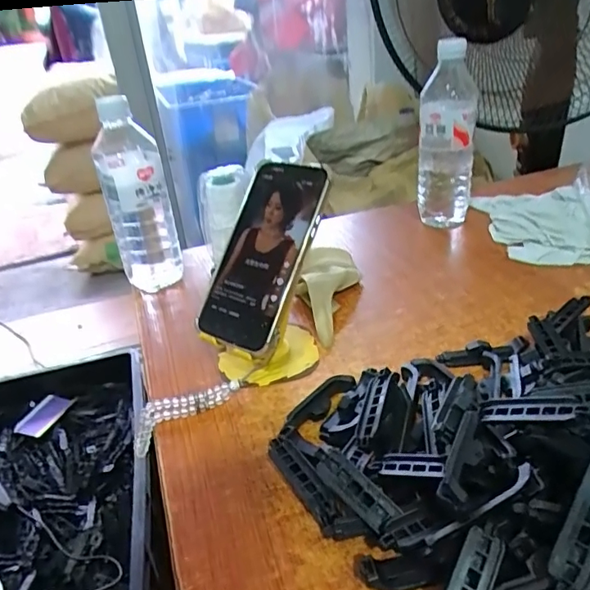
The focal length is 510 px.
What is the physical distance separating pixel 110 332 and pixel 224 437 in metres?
1.394

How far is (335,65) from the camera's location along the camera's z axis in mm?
1638

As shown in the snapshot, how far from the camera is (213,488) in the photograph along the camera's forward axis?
353 millimetres

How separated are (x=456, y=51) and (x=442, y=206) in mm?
193

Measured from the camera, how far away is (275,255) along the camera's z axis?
435 millimetres

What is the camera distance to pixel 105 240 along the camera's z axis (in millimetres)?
2012

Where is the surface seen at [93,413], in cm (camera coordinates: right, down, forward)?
(-36.6, 21.6, 93.2)

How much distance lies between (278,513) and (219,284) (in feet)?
0.652

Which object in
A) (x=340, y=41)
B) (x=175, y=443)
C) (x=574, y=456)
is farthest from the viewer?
(x=340, y=41)

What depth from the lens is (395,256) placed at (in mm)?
651

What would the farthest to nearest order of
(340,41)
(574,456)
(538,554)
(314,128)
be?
(340,41) > (314,128) > (574,456) > (538,554)

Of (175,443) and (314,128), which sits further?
(314,128)

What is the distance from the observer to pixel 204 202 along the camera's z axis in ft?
2.089

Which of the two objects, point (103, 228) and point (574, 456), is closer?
point (574, 456)

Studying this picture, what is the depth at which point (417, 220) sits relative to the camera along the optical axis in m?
0.734

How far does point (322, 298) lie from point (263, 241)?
0.092 metres

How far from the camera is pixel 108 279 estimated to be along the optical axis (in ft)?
6.260

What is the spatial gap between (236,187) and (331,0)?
3.627ft

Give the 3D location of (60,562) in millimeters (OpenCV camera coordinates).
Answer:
(-313, 357, 685)

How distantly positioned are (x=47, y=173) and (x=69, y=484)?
1434mm

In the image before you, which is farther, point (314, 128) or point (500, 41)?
point (314, 128)

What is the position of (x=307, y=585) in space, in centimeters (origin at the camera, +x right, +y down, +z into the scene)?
(0.7, 16.3, 28.9)

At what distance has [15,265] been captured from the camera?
221.8 cm
